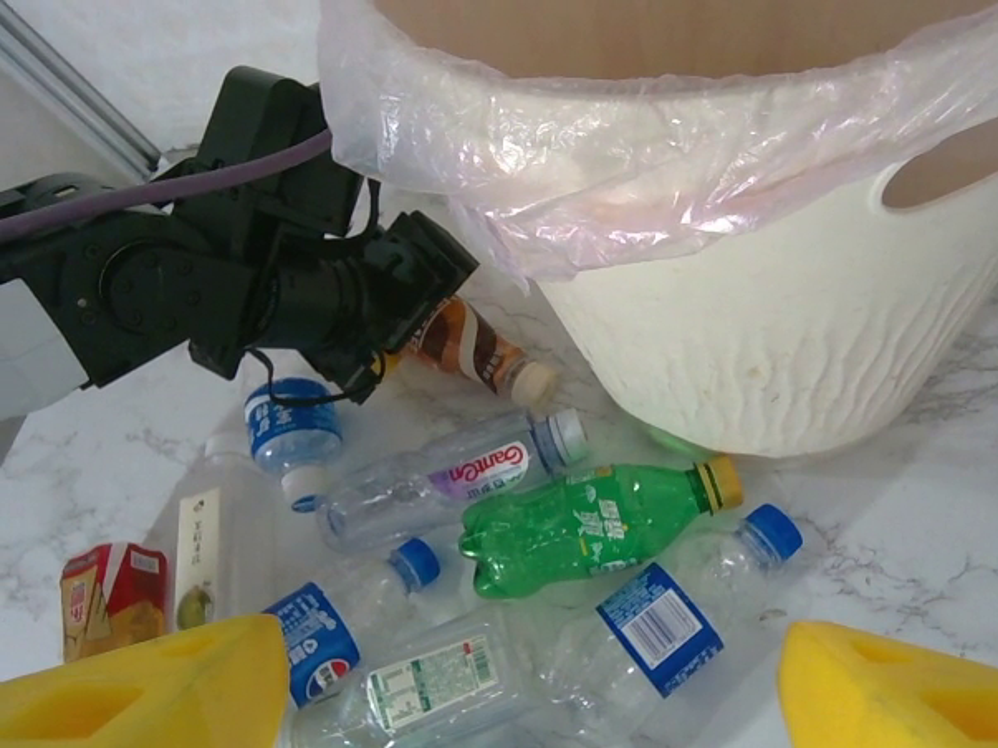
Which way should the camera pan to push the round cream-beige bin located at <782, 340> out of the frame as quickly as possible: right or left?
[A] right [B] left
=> [B] left
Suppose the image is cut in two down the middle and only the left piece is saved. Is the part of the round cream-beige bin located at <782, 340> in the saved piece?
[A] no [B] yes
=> [A] no
